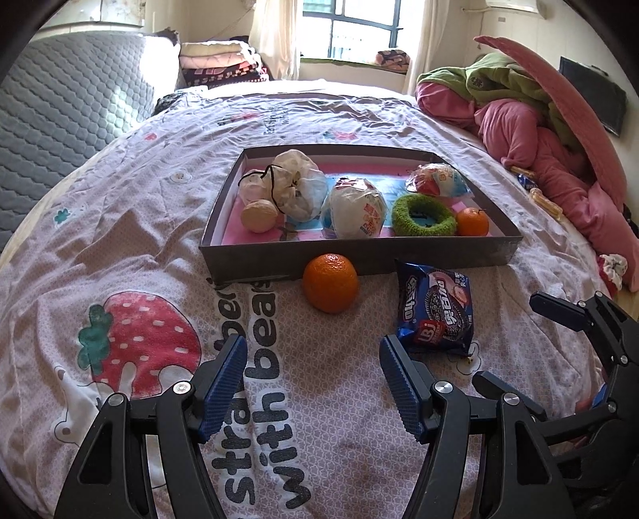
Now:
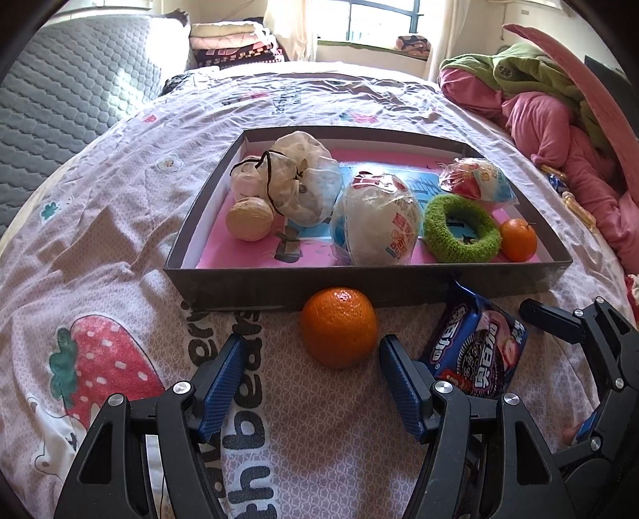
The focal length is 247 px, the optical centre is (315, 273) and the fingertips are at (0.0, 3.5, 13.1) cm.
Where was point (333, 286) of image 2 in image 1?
[324, 255]
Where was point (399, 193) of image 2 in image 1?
[369, 190]
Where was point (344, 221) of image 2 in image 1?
[331, 211]
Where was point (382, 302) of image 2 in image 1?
[362, 271]
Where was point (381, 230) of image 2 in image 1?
[356, 215]
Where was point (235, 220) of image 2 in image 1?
[249, 216]
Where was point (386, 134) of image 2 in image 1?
[364, 149]
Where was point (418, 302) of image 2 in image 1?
[388, 271]
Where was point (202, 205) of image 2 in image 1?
[219, 206]
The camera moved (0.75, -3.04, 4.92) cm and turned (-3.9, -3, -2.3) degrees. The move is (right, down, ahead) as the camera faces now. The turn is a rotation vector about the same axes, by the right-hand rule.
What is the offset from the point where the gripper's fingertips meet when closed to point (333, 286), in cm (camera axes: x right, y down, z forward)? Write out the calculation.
Same point in image 1: (324, 255)
Lens distortion: small
Without the rotation = (324, 255) rotated by (3.9, 3, 2.3) degrees = (338, 239)
Shift in y = 239 - 286 = -47 px
Pixels from centre = 239 - 273 = -34 px
Depth = (focal length · move down - pixels from centre · move ahead) / shift = (247 · (-3.04) - (-34) · 4.92) / (-47) = (-750.88 - (-167.28)) / (-47) = -583.6 / (-47) = 12.4 cm
Right of the camera = (x - centre x) · depth / focal length = (333 - 315) · 12.4 / 247 = 0.9 cm
Down from the camera = (y - centre y) · depth / focal length = (286 - 273) · 12.4 / 247 = 0.7 cm
From the fingertips = (right, down, depth) - fingertips = (0.9, 0.7, 12.4) - (0.0, 3.5, 13.1) = (0.9, -2.8, -0.7) cm
Between the fingers? no
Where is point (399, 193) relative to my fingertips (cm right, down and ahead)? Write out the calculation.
Same point in image 1: (369, 190)
Lens distortion: small
Without the rotation = (369, 190) rotated by (3.9, 3, 2.3) degrees = (388, 172)
Shift in y = 172 - 193 = -21 px
Pixels from centre = 172 - 273 = -101 px
Depth = (focal length · move down - pixels from centre · move ahead) / shift = (247 · (-3.04) - (-101) · 4.92) / (-21) = (-750.88 - (-496.92)) / (-21) = -253.96 / (-21) = 12.1 cm
Right of the camera ≈ 4.5 cm
Down from the camera ≈ -4.3 cm
From the fingertips = (right, down, depth) - fingertips = (4.5, -4.3, 12.1) - (0.0, 3.5, 13.1) = (4.5, -7.8, -1.0) cm
Between the fingers? no
